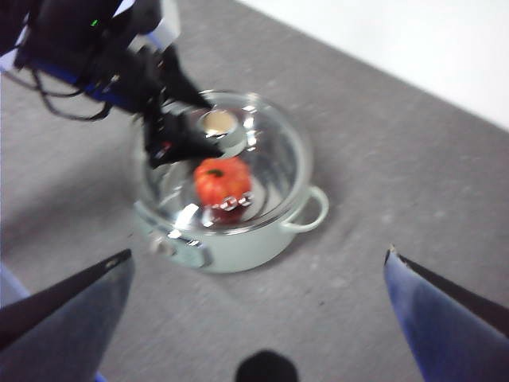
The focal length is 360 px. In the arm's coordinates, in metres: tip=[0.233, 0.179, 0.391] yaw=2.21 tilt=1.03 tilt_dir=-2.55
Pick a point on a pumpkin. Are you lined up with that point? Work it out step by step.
Pumpkin: pixel (223, 181)
Spot straight below the gripper: below the image
Offset right in the image ≈ -0.028 m
Offset up in the image ≈ 0.240 m
Image right, in the arm's axes = (cos(yaw), sin(yaw)) = (cos(2.21), sin(2.21)) = (-0.597, 0.803)
Image up, in the arm's axes = (-sin(yaw), cos(yaw)) = (-0.803, -0.597)
Move = offset right × image right + offset up × image up = -0.028 × (-0.597, 0.803) + 0.240 × (-0.803, -0.597) = (-0.176, -0.166) m
Goal = tip + move = (0.233, 0.179) + (-0.176, -0.166) = (0.057, 0.013) m
Distance to move = √((-0.176)² + (-0.166)²) = 0.242 m
Lined up (within 0.02 m)? 0.242 ≥ 0.02, so no
